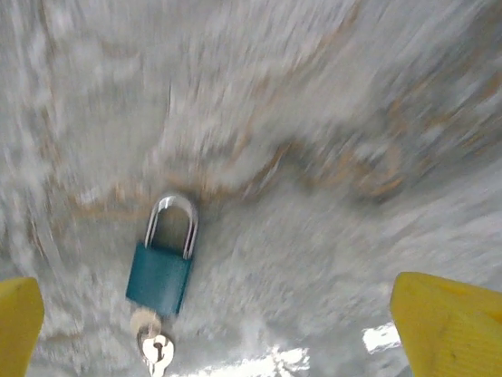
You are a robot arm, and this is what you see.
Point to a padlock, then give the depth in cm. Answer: <159, 279>, 14cm
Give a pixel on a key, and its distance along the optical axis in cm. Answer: <155, 347>, 16cm
